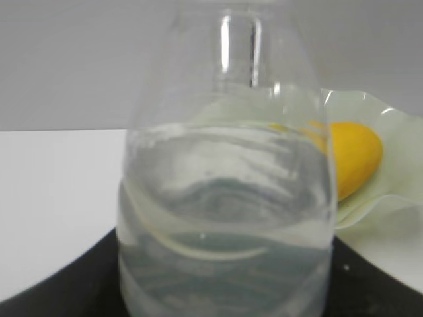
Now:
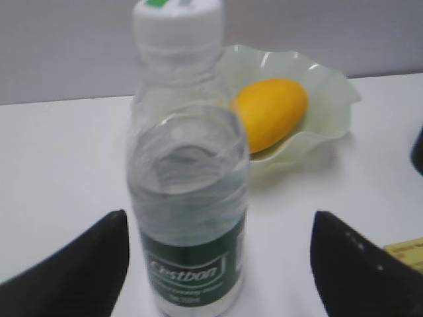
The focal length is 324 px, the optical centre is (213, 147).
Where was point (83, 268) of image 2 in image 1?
on the gripper
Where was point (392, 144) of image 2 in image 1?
out of view
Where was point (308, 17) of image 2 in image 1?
[382, 56]
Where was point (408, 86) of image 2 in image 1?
out of view
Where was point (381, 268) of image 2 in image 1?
on the gripper
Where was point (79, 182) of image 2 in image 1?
hidden
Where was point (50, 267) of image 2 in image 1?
on the gripper
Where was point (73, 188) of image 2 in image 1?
hidden
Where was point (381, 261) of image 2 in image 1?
on the gripper
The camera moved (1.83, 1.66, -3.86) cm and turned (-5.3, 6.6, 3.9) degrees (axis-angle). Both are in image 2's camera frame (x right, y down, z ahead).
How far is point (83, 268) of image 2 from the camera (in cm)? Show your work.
Same point in image 1: it moves with the camera, so can't triangulate
Estimated depth ≈ 8.5 cm
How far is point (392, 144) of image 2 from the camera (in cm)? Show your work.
Same point in image 1: out of view, so can't triangulate
Estimated depth ≈ 38.5 cm
